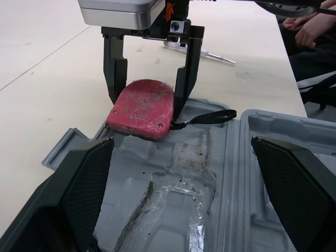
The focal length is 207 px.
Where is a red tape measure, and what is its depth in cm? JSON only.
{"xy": [141, 111], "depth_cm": 18.9}
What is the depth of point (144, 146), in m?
0.18
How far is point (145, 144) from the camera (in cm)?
18.0
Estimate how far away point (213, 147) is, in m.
0.18
